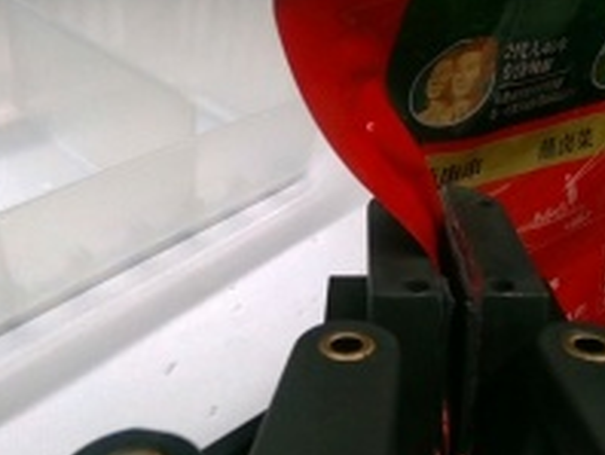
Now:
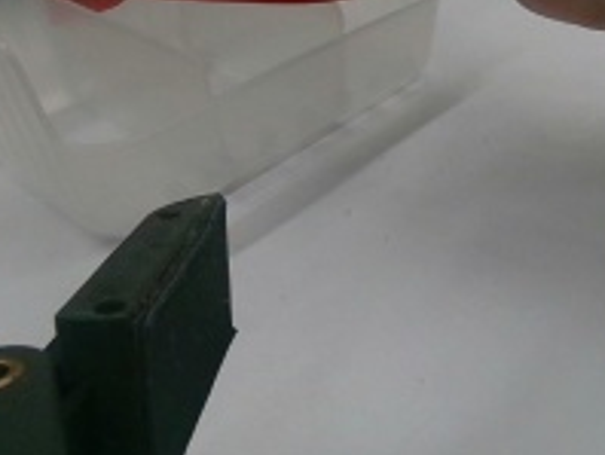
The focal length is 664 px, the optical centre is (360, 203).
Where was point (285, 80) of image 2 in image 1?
[107, 190]
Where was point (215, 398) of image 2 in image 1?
out of view
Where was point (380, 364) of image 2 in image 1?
out of view
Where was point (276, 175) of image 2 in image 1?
[88, 303]
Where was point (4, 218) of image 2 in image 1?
out of view
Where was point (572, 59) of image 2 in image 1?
hidden
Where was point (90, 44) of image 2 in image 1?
out of view
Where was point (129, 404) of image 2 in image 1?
on the gripper
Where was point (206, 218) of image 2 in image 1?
on the gripper
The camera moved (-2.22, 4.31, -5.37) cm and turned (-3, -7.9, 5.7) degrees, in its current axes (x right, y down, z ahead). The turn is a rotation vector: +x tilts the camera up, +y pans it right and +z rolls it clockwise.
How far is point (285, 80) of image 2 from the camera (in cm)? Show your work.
Match in image 1: (107, 190)
Lens distortion: small
Corrected for the turn = (107, 190) rotated by (3, 7.9, -5.7) degrees = (205, 176)
Disparity in y = 176 - 80 = 96 px
Pixels from centre = 176 - 203 = -27 px
Depth = (focal length × move down - pixels from centre × move ahead) / disparity = (664 × 4.31 - (-27) × (-5.37)) / 96 = (2861.84 - 144.99) / 96 = 2716.85 / 96 = 28.3 cm
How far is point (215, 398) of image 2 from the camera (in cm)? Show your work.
Match in image 1: out of view, so can't triangulate
Depth by eye ≈ 20.8 cm
